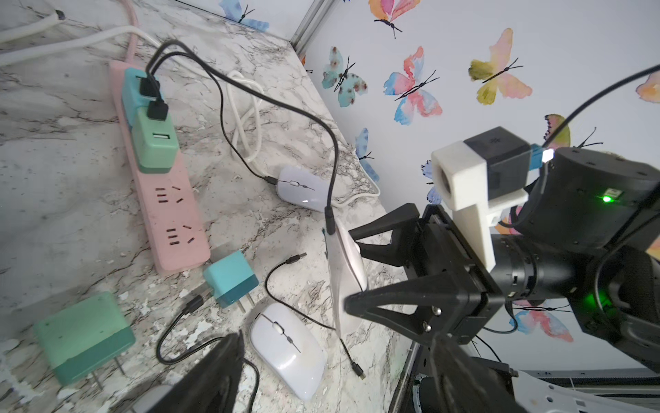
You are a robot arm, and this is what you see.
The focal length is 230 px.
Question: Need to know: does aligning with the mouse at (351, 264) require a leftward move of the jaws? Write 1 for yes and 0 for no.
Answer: 0

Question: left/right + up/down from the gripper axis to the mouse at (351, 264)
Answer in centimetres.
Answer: 1.3 to the right, 2.2 down

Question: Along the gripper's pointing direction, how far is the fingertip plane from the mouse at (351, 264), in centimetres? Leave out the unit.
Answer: 7.2

